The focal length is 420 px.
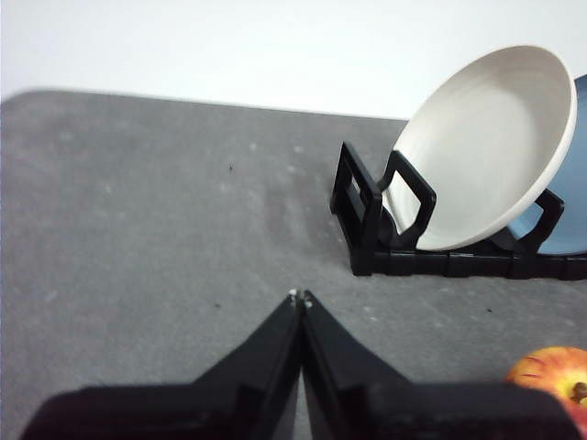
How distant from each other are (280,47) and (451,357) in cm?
59.7

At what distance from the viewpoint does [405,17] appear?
0.71 meters

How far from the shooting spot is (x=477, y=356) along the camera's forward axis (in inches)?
11.68

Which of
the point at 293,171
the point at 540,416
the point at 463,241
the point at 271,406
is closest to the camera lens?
the point at 540,416

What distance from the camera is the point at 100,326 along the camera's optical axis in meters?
0.27

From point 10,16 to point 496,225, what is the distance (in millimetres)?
761

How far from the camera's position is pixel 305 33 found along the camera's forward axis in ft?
2.34

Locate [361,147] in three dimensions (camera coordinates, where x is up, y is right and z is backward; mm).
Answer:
(113, 94, -639)

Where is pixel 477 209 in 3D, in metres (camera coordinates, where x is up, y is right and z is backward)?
(0.010, 0.154, -0.363)

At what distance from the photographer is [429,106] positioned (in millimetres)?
460

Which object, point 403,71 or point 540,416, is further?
point 403,71

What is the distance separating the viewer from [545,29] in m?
0.74

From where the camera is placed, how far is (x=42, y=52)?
0.68m

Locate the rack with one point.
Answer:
(384, 221)

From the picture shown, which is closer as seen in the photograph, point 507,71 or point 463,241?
point 463,241

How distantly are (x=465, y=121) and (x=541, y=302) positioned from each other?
0.615 ft

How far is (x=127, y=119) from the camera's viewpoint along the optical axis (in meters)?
0.61

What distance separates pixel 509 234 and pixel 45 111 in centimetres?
62.1
